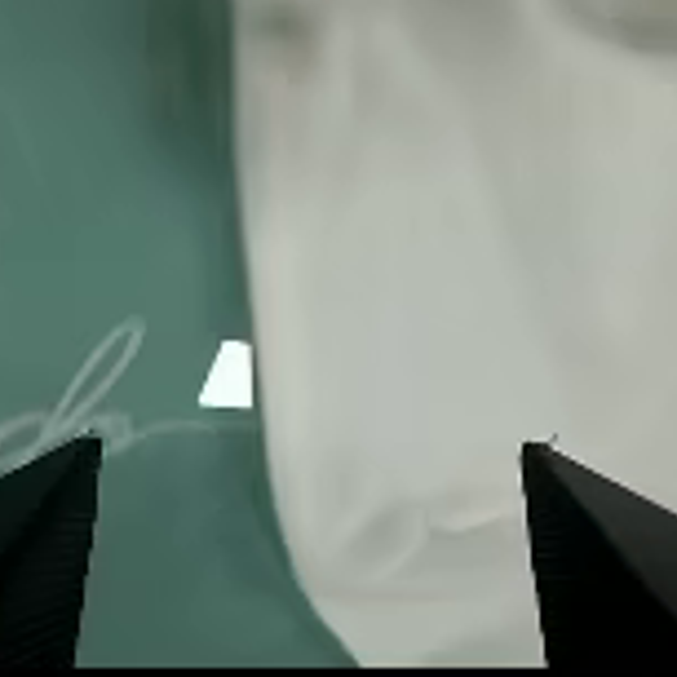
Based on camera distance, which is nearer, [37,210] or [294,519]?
[37,210]

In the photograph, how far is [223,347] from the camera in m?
0.23

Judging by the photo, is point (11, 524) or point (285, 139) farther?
point (285, 139)

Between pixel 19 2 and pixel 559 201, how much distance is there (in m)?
0.13

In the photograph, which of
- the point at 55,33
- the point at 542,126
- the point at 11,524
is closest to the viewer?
the point at 11,524

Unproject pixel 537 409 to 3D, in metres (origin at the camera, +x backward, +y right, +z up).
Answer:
(-0.283, 0.053, -0.019)

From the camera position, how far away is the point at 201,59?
19.3 cm

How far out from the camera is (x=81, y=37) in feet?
0.60

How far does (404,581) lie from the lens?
0.30 meters

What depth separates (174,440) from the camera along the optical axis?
9.41 inches

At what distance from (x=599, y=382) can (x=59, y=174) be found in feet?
0.52

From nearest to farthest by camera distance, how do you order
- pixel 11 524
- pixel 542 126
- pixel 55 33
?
1. pixel 11 524
2. pixel 55 33
3. pixel 542 126

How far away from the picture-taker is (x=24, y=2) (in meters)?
0.17

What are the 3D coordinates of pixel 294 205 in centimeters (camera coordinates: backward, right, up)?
(-21.9, -0.9, 2.7)

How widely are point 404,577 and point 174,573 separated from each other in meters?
0.07

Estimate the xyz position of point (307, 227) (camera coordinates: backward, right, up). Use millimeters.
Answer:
(-223, -7, 23)

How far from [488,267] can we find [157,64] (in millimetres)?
96

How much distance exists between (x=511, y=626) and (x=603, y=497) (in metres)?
0.25

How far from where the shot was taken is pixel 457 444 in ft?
0.91

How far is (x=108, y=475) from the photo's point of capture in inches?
9.31

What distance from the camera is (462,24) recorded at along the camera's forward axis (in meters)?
0.21

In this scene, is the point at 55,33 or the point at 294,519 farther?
the point at 294,519

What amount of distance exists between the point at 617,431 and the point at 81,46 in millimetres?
188
